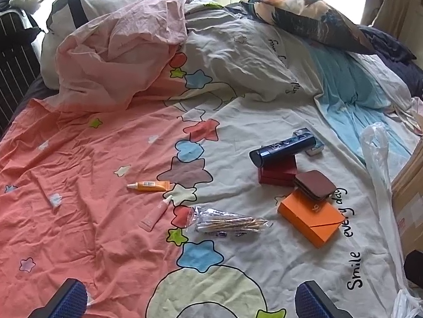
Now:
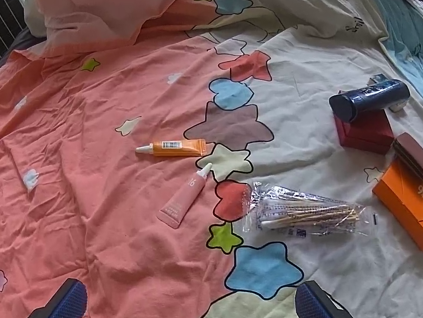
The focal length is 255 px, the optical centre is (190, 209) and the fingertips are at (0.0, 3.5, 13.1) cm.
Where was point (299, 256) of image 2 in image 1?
[221, 248]
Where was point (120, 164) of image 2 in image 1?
[117, 194]
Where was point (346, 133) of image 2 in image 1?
[261, 175]
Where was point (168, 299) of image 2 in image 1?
[142, 271]
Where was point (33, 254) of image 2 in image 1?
[56, 246]
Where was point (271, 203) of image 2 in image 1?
[204, 218]
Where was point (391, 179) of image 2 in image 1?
[289, 202]
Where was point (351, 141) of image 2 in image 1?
[266, 179]
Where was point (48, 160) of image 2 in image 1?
[67, 189]
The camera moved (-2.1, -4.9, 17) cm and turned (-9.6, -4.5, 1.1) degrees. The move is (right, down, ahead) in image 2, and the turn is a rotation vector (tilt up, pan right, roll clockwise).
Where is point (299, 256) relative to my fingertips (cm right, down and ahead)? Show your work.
Match in image 1: (221, 248)
Lens distortion: too large to triangulate
Estimated depth ~ 21.6 cm
Right of the camera ~ 10.0 cm
Down from the camera ~ 4.3 cm
Offset = (right, down, depth) - fingertips = (10.0, 4.3, 21.6) - (0.0, 3.5, 13.1) = (10.0, 0.8, 8.5) cm
Between the fingers? no
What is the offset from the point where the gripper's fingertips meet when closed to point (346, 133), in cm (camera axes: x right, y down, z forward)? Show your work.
Match in image 1: (261, 175)
Lens distortion: too large to triangulate
Estimated depth ~ 24.4 cm
Right of the camera ~ 17.9 cm
Down from the camera ~ -8.7 cm
Offset = (right, down, depth) - fingertips = (17.9, -8.7, 24.4) - (0.0, 3.5, 13.1) = (17.9, -12.2, 11.3) cm
Between the fingers? no
